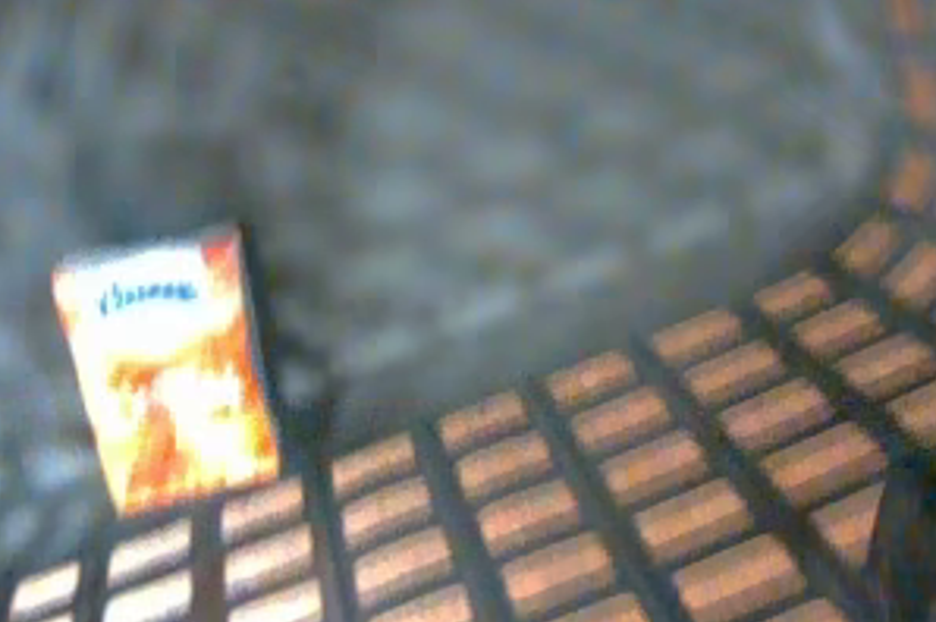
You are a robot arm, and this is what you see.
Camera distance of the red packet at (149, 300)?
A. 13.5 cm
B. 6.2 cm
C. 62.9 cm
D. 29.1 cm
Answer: D
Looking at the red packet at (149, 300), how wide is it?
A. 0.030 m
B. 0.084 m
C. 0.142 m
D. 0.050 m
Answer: D
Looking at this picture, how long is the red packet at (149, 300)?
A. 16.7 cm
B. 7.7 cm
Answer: B
